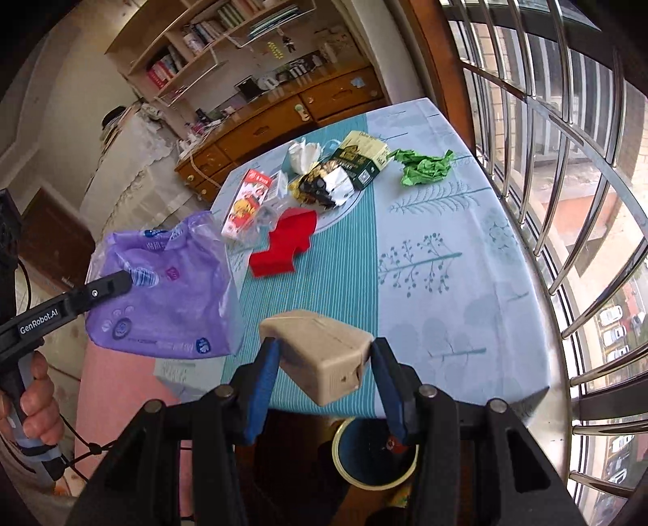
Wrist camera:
Measured from the camera, the farther of the surface at [294, 405] and the surface at [506, 287] is the surface at [294, 405].
Checking the surface at [203, 118] against the surface at [412, 164], the one with less depth is the surface at [412, 164].
Seen from the camera, the surface at [356, 437] lies at a depth of 671 mm.
The picture puts the surface at [297, 359] at a depth of 113 mm.
The distance from the camera to the surface at [461, 116] is 551 mm.
Between the surface at [297, 359] and the surface at [461, 116], the distance is 811 mm.
Taking depth into account, the surface at [506, 287] and the surface at [356, 437] are 694 mm apart.
The Euclidean distance from the surface at [412, 164] to the surface at [203, 118] measures 1398 mm.
